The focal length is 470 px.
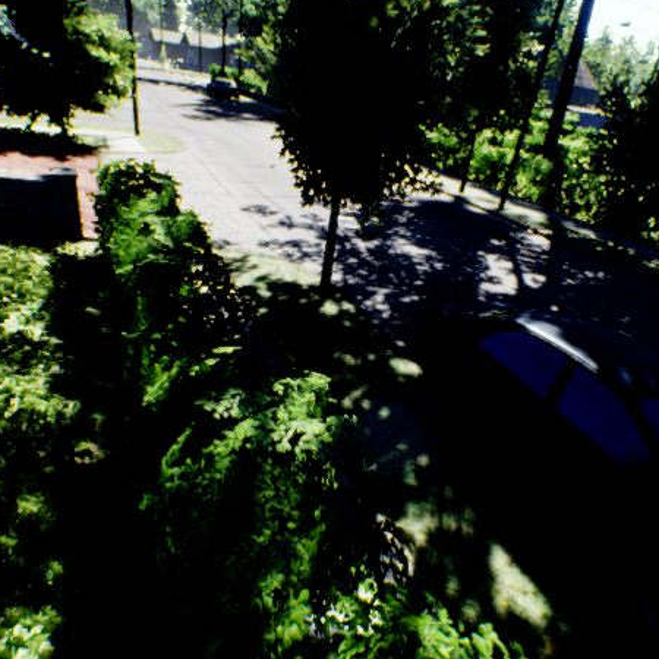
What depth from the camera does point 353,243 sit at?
11.9m

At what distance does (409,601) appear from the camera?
84.5 inches

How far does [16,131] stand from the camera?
17.0 m

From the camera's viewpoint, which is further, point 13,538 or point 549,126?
point 549,126

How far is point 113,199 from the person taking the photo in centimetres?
711

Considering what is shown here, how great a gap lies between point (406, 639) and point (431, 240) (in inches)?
469

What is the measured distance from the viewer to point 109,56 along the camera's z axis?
634 inches

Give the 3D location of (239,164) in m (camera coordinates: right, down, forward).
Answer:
(-3.58, -6.62, 18.76)

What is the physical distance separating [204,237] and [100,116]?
2479 centimetres

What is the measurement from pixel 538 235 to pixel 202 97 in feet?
128

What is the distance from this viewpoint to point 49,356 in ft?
17.5

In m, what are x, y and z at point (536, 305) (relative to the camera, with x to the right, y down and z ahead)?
(4.45, -0.53, 9.90)

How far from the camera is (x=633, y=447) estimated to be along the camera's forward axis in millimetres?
3977

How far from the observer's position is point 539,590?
160 inches

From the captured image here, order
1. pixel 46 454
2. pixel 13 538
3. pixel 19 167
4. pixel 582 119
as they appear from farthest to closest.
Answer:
pixel 582 119 → pixel 19 167 → pixel 46 454 → pixel 13 538

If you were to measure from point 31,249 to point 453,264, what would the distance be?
8.86 meters

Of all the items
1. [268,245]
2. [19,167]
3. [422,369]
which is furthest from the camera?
[19,167]

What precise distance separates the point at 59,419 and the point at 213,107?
37.7 metres

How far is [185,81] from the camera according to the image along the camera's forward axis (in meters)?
60.9

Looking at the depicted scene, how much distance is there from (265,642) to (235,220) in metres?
11.4

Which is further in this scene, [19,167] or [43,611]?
[19,167]

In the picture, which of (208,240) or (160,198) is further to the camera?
(160,198)

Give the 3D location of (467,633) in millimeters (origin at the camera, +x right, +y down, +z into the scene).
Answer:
(1088, 2374, 3682)
